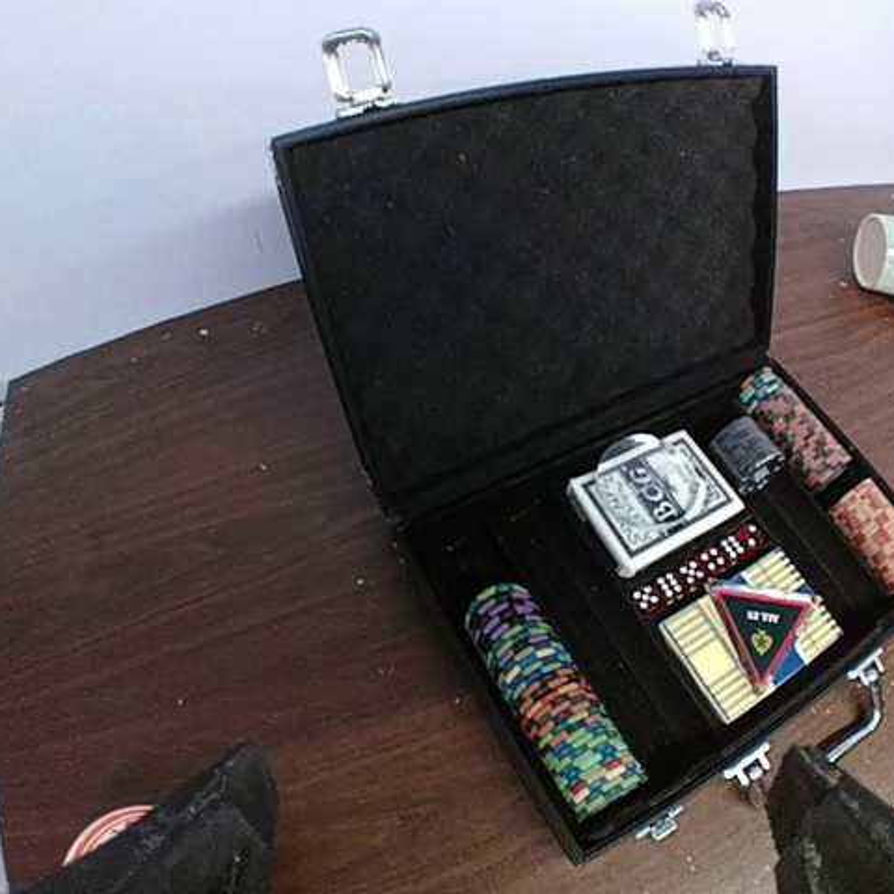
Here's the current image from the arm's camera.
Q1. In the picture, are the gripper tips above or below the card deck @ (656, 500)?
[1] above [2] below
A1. 2

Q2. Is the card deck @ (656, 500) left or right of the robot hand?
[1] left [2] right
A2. 2

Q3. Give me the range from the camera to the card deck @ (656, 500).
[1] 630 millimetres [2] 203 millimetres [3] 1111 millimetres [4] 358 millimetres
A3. 4

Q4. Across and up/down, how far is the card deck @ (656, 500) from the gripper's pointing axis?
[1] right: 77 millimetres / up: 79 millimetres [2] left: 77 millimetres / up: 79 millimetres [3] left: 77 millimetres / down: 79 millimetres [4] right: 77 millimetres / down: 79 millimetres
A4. 4

